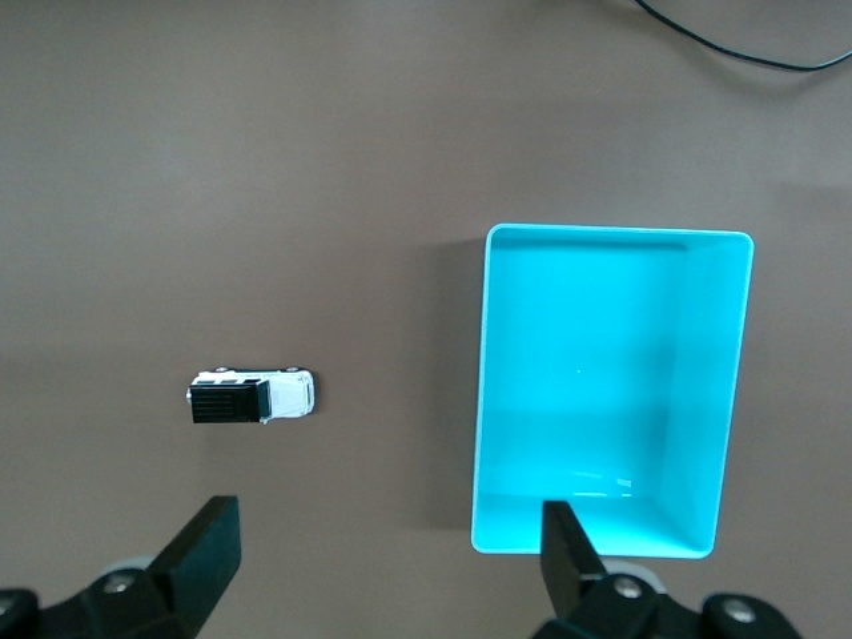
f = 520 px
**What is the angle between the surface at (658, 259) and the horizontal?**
1 deg

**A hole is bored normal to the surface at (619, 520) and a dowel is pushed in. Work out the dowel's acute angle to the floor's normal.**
89 deg

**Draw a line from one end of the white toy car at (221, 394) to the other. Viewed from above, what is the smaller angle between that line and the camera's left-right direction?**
0 deg

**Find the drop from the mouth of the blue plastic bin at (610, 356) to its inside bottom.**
0.09 metres

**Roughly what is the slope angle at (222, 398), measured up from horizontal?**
1 deg

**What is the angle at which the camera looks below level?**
81 deg

